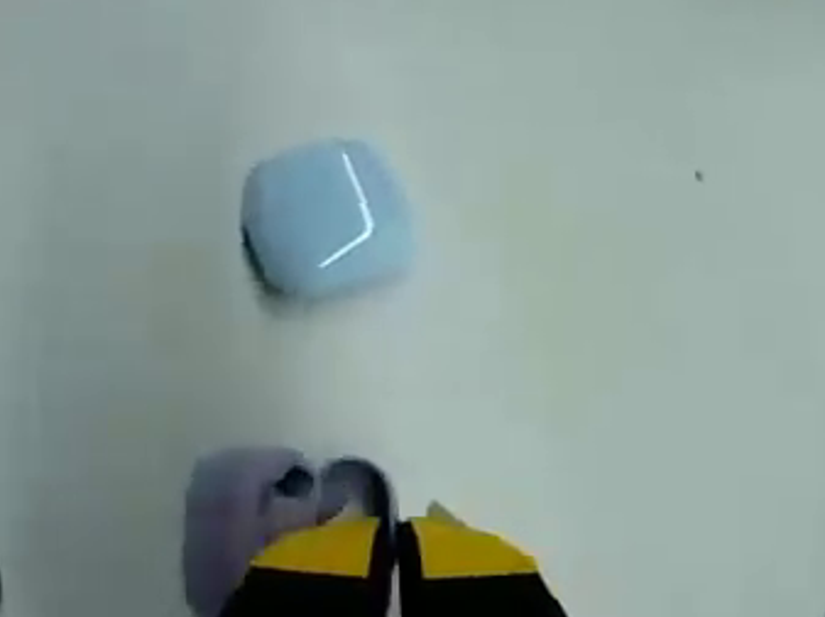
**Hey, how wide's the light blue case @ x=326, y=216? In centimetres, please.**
It measures about 5.1 centimetres.

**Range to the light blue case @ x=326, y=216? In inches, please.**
I'd say 5.9 inches.

